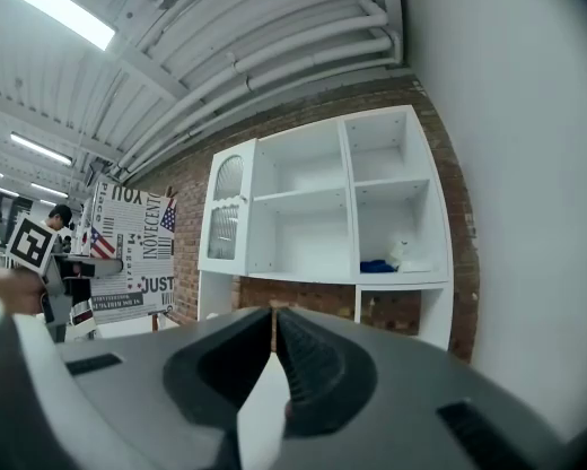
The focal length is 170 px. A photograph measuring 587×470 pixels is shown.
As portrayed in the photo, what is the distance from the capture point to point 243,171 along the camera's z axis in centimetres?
73.8

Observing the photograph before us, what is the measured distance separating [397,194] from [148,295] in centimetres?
83.6

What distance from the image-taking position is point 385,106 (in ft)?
2.862

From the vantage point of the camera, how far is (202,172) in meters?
1.395

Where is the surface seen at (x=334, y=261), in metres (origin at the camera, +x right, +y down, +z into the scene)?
(0.192, 0.124, 0.785)

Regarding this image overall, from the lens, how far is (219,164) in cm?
81.6

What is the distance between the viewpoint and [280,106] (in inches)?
46.52

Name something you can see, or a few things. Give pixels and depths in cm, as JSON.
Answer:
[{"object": "book", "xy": [129, 252], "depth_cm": 24.0}]

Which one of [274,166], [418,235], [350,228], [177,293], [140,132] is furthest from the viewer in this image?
[140,132]

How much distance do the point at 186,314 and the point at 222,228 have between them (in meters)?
0.984

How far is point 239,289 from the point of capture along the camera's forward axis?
3.361 ft

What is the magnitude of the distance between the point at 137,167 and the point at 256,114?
2.103 metres

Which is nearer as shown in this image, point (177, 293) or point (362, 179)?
point (362, 179)

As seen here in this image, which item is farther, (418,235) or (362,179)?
(362,179)

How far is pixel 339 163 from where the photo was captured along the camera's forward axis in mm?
835

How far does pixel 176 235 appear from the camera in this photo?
1.387 metres

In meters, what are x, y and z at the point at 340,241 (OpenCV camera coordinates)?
(0.220, 0.030, 0.791)

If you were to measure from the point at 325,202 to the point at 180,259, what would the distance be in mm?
1337
